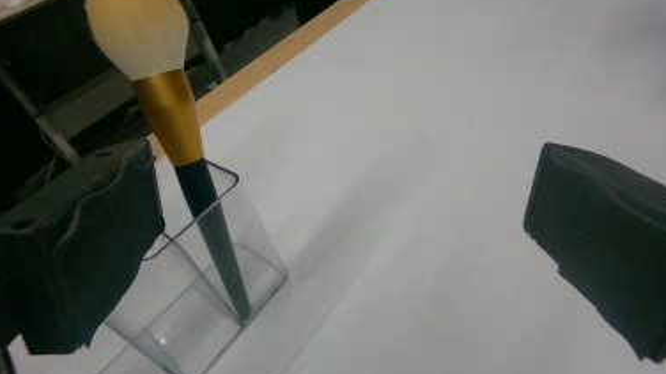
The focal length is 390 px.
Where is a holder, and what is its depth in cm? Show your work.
Position in the image: (176, 318)
Endpoints: (151, 361), (254, 211)
Size in the image = sqrt((254 - 151)^2 + (361 - 211)^2) = 182 px
Actual size ≈ 8.7 cm
Depth = focal length * actual size / size in the image = 390 * 8.7 / 182 = 18.6 cm
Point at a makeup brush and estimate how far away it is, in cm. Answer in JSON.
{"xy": [133, 7], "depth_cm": 16.4}
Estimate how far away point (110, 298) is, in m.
0.073
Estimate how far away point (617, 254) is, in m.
0.068
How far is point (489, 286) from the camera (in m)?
0.207
